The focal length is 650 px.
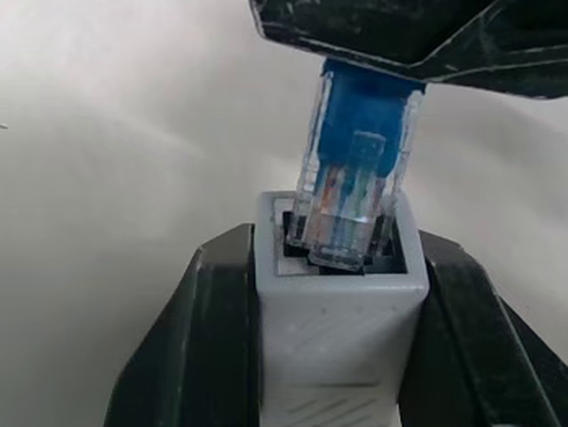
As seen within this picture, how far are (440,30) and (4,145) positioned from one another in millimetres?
85

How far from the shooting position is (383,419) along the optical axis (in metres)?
0.09

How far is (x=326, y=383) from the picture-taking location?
85 millimetres

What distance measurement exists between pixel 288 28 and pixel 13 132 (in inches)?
2.81

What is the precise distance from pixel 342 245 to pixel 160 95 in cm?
6.2

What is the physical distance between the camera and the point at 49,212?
0.368 ft

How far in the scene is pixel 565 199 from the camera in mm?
117

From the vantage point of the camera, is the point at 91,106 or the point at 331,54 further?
the point at 91,106

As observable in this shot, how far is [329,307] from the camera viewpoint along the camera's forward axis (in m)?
0.08

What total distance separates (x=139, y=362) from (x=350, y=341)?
26mm

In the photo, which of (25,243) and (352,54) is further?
(25,243)

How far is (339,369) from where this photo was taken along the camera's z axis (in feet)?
0.27

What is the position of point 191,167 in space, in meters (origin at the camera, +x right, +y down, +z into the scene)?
(-0.017, -0.009, 0.119)

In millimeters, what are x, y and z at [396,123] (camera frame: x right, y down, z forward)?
(13, -10, 72)

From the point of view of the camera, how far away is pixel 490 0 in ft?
0.20

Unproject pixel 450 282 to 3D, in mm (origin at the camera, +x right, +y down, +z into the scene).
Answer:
(20, 8, 77)

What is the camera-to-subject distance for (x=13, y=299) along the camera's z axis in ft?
0.35

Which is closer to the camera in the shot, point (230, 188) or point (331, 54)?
point (331, 54)

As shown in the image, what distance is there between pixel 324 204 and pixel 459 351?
0.02 meters

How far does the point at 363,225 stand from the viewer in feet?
0.25
